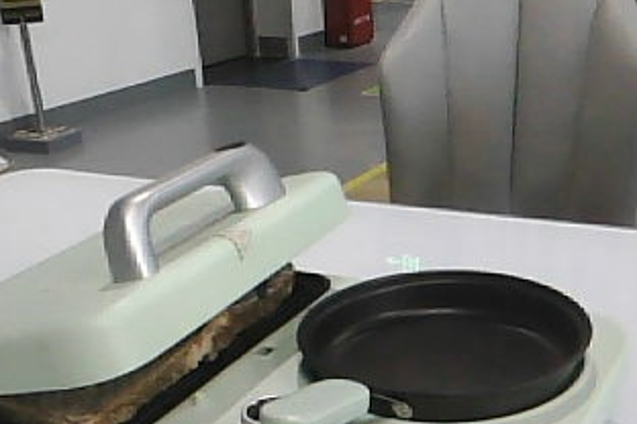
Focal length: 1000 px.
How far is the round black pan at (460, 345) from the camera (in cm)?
54.8
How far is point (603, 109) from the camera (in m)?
1.74
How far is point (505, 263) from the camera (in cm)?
86.4
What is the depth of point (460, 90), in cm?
182.1
